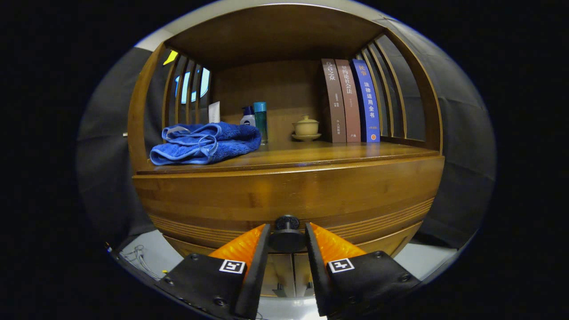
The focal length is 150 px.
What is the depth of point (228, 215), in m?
0.14
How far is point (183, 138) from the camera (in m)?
0.20
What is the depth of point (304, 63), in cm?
41.4
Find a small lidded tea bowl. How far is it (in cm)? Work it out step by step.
Pixel: (306, 127)
Edges: (294, 128), (318, 128)
Apparent size = 318 − 294 = 24 px
Actual size ≈ 6.8 cm
Depth = focal length × actual size ÷ apparent size = 150 × 6.8 ÷ 24 = 42.5 cm
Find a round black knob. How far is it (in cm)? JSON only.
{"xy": [286, 237], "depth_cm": 11.5}
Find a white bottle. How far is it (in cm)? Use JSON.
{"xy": [248, 118], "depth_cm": 41.3}
